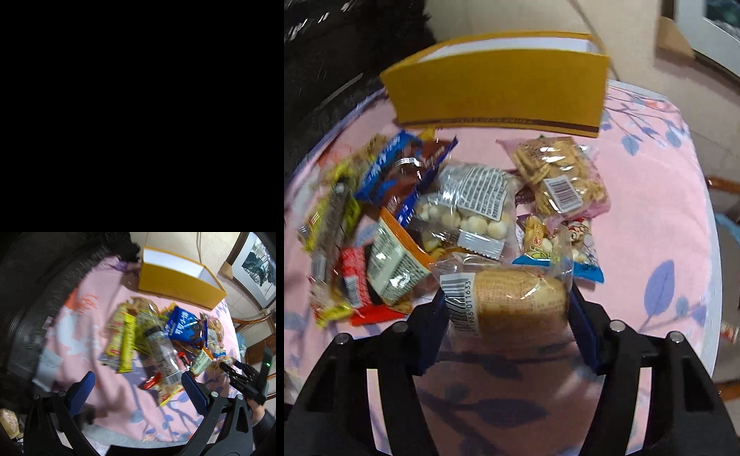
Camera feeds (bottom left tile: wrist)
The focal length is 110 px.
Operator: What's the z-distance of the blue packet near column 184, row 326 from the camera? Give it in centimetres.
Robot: 22.8
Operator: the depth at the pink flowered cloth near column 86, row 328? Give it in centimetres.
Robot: 24.6
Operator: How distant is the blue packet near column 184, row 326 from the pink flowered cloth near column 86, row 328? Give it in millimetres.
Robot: 239
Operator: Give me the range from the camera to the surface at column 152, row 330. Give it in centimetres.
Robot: 21.8
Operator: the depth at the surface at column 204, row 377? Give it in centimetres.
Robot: 24.8
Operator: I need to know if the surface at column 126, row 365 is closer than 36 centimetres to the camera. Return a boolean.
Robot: True
